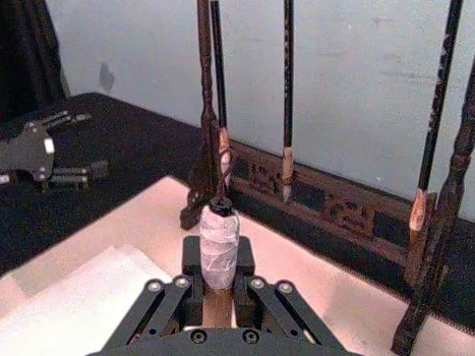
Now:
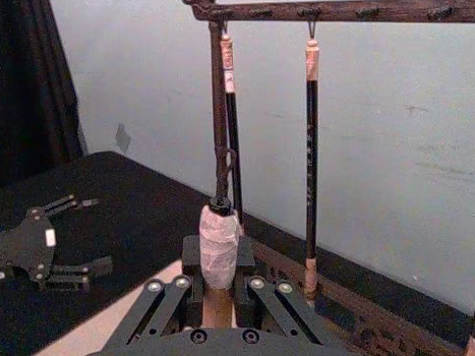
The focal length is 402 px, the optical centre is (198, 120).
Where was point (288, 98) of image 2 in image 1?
[266, 21]
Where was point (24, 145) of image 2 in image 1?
[8, 89]
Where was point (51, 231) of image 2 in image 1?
[49, 140]
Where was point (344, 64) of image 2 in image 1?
out of view
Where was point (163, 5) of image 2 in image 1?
out of view
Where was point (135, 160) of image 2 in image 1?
[119, 98]
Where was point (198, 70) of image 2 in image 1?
[180, 1]
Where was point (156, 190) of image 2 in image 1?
[141, 123]
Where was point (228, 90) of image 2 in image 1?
out of view
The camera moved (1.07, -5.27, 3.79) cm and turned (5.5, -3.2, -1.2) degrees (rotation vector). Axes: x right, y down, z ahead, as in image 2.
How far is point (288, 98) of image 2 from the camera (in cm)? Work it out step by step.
Match in image 1: (266, 21)
Lens distortion: small
Without the rotation = (266, 21) rotated by (-5.5, 3.2, 1.2) degrees = (290, 62)
Shift in y = 62 - 98 = -36 px
Pixels from centre = 62 - 120 = -58 px
Depth = (focal length * move down - pixels from centre * move ahead) / shift = (402 * (-5.27) - (-58) * 3.79) / (-36) = (-2118.54 - (-219.82)) / (-36) = -1898.72 / (-36) = 52.7 cm
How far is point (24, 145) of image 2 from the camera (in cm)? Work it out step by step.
Match in image 1: (8, 89)
Lens distortion: small
Without the rotation = (8, 89) rotated by (-5.5, 3.2, 1.2) degrees = (36, 124)
Shift in y = 124 - 145 = -21 px
Pixels from centre = 124 - 120 = 4 px
Depth = (focal length * move down - pixels from centre * move ahead) / shift = (402 * (-5.27) - 4 * 3.79) / (-21) = (-2118.54 - 15.16) / (-21) = -2133.7 / (-21) = 101.6 cm
